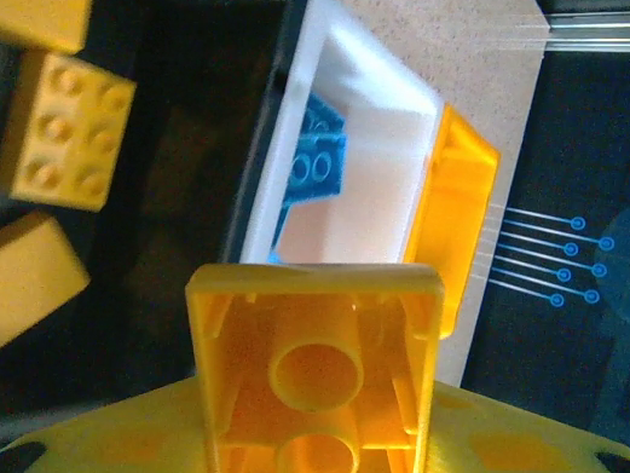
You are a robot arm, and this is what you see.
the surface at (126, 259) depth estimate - 18.0 cm
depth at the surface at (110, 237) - 18.4 cm
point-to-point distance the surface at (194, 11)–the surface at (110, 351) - 13.1 cm
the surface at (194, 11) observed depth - 16.6 cm
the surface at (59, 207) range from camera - 17.6 cm
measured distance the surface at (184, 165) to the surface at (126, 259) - 4.5 cm
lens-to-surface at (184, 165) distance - 16.5 cm
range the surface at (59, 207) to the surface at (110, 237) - 2.1 cm
